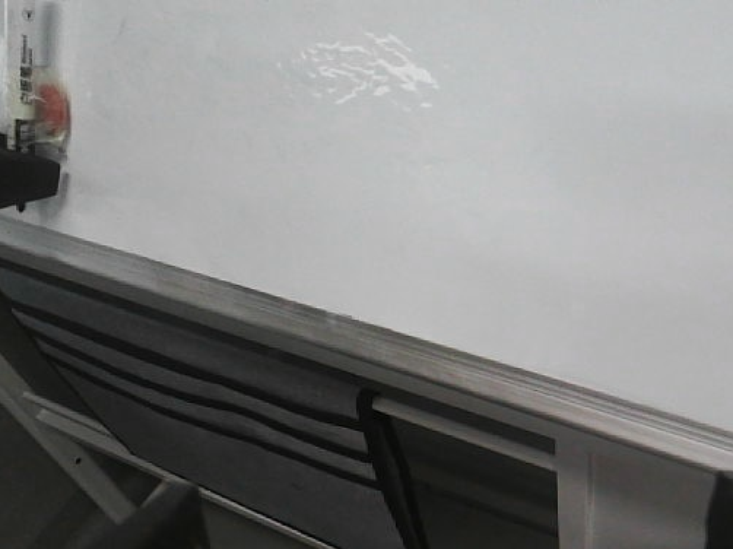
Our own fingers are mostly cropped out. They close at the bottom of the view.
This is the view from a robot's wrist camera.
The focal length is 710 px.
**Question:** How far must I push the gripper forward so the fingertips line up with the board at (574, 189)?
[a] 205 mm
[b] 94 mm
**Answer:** a

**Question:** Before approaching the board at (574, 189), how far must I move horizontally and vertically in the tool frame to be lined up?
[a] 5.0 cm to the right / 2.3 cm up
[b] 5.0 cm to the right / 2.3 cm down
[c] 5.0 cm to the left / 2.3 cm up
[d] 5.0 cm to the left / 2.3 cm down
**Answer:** a

